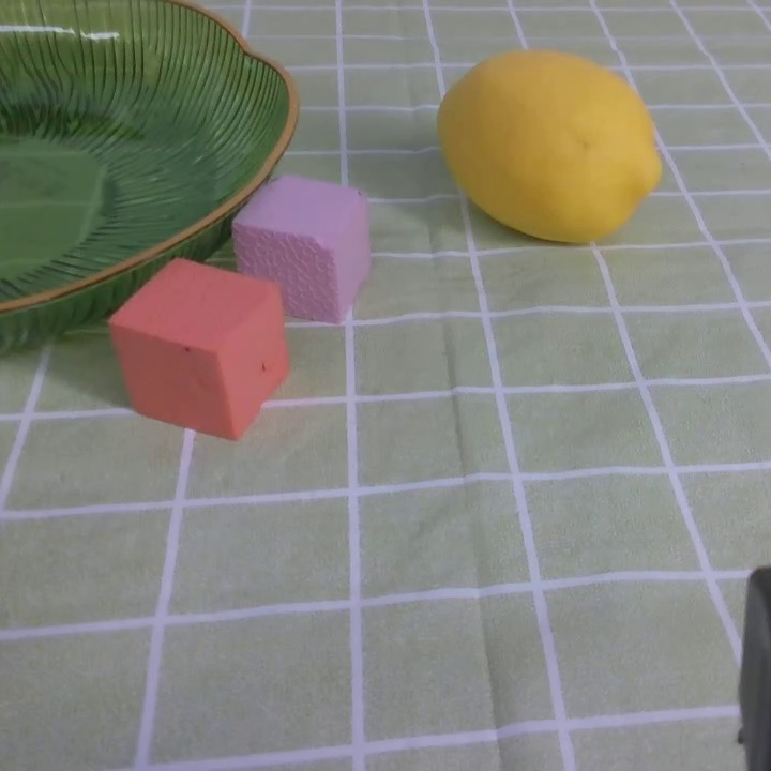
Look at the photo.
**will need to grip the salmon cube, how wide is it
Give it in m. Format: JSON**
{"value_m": 0.058}

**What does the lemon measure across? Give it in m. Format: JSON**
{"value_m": 0.083}

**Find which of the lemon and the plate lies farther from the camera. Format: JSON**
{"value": "plate"}

